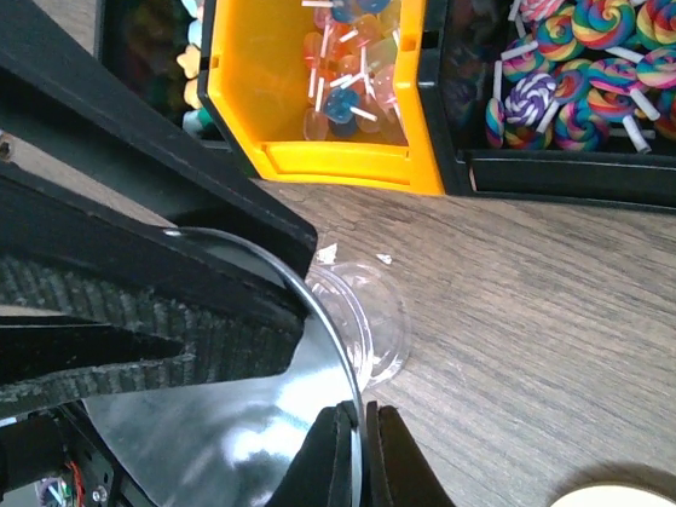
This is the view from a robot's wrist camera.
Prompt: The black plastic tray at (582, 176) is how far from pixel (491, 428), in centimetres?
Response: Around 14.1 centimeters

Prompt: Give the range difference of pixel (536, 271) relative to the black plastic tray at (582, 176). In centimetres, please.
Response: Around 4.8 centimeters

Prompt: what depth is the orange plastic bin at (328, 160) at
In centimetres, please.
Response: Around 25.7 centimeters

